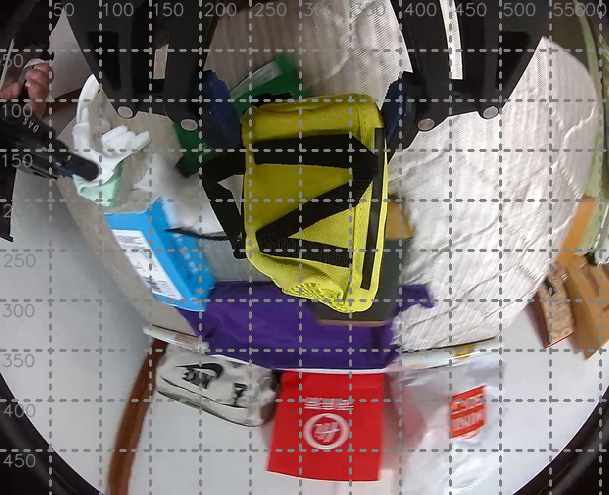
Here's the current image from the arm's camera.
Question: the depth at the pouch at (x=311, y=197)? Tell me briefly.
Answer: I'd say 3.7 inches.

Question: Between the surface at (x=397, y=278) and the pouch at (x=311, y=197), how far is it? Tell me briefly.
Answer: Roughly 4.7 inches in a straight line.

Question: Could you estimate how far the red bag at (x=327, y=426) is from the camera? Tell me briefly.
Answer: Approximately 13.6 inches.

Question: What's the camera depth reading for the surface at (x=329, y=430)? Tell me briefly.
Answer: Close to 13.3 inches.

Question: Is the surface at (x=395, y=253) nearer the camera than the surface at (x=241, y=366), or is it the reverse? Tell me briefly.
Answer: The surface at (x=395, y=253), it seems.

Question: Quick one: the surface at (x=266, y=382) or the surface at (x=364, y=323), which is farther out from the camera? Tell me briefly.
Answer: It would be the surface at (x=266, y=382).

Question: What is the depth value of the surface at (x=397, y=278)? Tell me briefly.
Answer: Roughly 6.9 inches.

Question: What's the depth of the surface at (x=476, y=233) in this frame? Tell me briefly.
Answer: Approximately 8.2 inches.

